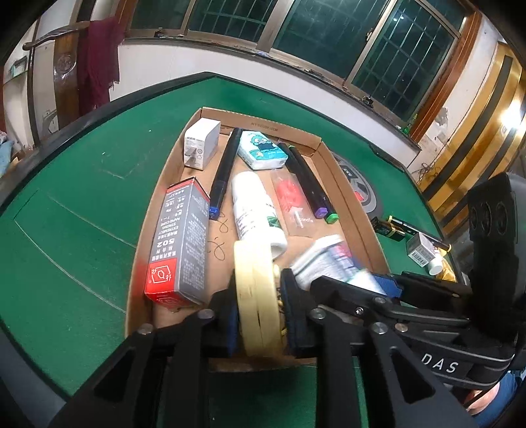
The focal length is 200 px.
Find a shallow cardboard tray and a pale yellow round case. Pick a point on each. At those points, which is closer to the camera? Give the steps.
Shallow cardboard tray: at (358, 214), depth ≈ 21.7 cm
Pale yellow round case: at (258, 296), depth ≈ 8.5 cm
Depths: 8.5 < 21.7
Answer: pale yellow round case
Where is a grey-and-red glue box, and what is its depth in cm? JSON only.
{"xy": [179, 244], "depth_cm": 10.9}
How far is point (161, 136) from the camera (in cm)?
22.5
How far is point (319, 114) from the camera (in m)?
0.605
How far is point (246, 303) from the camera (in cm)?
8.5
